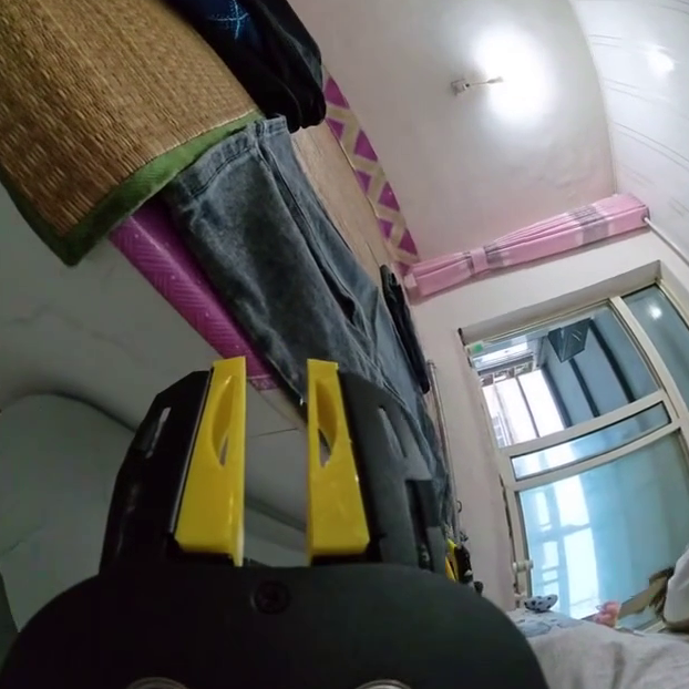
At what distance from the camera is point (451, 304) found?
285.7 cm

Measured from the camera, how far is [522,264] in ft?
8.993

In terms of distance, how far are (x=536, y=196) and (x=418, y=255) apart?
1344 mm

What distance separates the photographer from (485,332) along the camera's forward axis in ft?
8.779

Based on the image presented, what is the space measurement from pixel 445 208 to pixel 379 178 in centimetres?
68.3

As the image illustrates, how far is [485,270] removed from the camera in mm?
2825

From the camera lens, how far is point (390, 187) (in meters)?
2.636

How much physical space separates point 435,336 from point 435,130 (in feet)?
5.772

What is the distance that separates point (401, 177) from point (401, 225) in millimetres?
465

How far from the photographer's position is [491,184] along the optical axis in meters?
2.528

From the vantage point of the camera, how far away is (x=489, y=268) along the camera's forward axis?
2.787 metres

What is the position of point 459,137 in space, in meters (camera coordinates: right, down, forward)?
(1.041, -1.723, 2.271)

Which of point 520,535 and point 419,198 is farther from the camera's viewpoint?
point 419,198

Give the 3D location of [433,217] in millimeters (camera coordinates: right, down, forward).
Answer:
(877, -1190, 2825)

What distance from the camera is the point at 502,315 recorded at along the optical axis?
8.452 feet

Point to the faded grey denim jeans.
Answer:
[277, 260]

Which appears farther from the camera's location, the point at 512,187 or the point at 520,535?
the point at 512,187

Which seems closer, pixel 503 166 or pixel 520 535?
pixel 520 535
